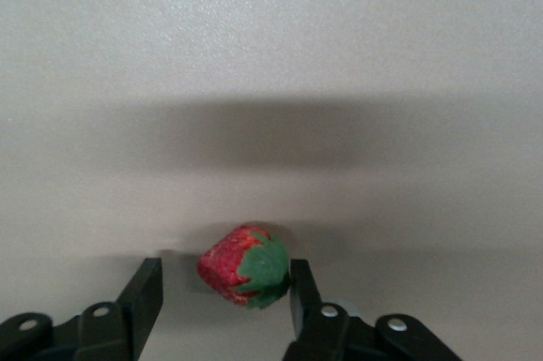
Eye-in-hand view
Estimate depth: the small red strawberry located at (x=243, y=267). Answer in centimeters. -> 13.6
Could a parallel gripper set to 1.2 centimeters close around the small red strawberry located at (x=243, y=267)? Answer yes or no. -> no
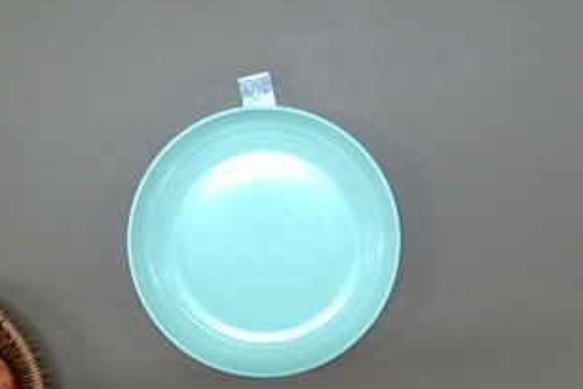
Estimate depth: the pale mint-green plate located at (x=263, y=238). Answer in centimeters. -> 55.1
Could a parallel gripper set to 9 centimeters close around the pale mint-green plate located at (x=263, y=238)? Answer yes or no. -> no
